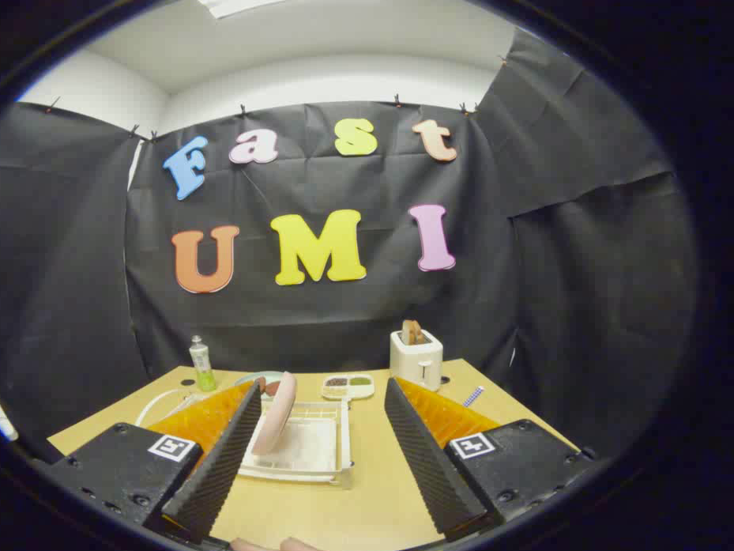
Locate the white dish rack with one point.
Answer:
[339,444]

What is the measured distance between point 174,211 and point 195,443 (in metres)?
1.224

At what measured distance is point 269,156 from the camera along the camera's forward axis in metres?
0.959

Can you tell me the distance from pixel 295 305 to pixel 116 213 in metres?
1.019

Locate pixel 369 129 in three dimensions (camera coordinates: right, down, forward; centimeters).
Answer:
(4.6, -80.4, 103.2)

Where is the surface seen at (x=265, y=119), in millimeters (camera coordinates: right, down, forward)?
(-460, -911, 966)

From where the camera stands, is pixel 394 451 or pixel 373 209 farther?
pixel 373 209

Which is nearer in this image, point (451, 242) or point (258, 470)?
point (258, 470)

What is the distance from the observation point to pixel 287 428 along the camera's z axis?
0.461m

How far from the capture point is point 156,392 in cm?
52.5

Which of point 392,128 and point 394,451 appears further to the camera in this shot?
point 392,128

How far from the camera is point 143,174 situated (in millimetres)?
813

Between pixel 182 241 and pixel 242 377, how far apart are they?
0.709m

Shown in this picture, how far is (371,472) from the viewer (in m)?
0.327

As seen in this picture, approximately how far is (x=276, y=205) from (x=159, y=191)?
2.091 ft

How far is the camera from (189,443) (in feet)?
0.161

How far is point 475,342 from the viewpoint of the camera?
1.054 meters

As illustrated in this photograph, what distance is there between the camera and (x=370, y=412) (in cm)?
57.7
